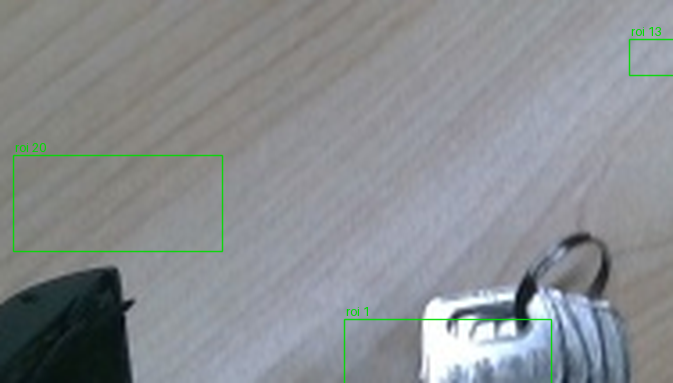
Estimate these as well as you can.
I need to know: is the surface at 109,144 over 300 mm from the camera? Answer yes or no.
no
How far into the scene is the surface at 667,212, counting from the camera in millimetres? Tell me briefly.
141 mm or so.
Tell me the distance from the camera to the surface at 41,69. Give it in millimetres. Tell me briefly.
Close to 164 mm.
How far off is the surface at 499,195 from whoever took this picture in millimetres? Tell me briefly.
The surface at 499,195 sits about 145 mm away.
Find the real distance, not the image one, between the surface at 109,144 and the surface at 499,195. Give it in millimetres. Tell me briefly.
I get 77 mm.
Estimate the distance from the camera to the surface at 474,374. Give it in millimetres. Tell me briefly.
Estimated at 130 mm.
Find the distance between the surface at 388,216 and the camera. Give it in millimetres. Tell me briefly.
147 mm, roughly.
